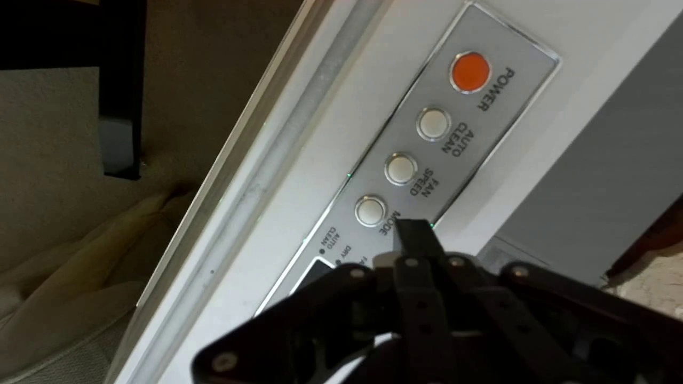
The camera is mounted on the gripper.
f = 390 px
The camera is separated from the point at (240, 137) by 30 cm.
Relative to the camera, the orange power button near (469, 72) sits at a depth of 17 cm.
From the lens, the point at (295, 213) is about 20 cm away.
The z-distance from the camera to the point at (259, 152) is 20 cm.
The point at (664, 57) sits 20 cm from the camera.
The vector from the point at (203, 304) to the orange power button near (469, 72) has a length of 19 cm.
Measured from the camera, the point at (403, 50) is 17 cm away.
Looking through the camera, the point at (390, 15) is about 17 cm away.
